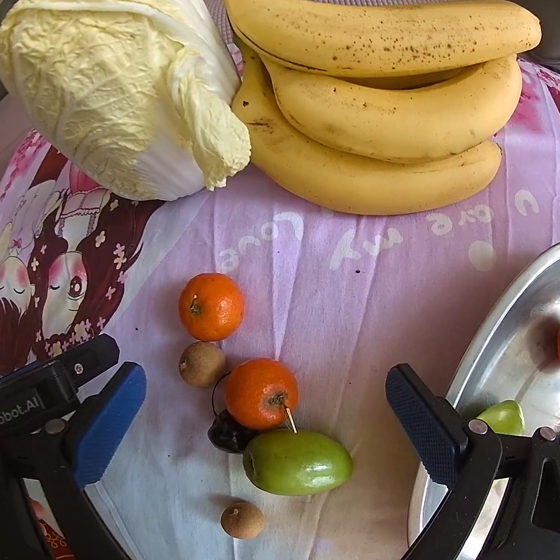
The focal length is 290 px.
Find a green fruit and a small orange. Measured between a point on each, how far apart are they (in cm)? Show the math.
Green fruit: at (282, 463), depth: about 11.2 cm
Small orange: at (212, 303), depth: about 14.6 cm
Offset across the image: about 7.9 cm
Depth offset = 14.6 - 11.2 = 3.4 cm
Straight-line distance = sqrt(offset across the image^2 + depth offset^2) = sqrt(7.9^2 + 3.4^2) = 8.6 cm
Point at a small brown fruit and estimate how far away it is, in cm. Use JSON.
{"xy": [201, 363], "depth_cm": 14.7}
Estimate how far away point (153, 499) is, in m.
0.15
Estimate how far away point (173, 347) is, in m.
0.17
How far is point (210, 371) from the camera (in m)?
0.15
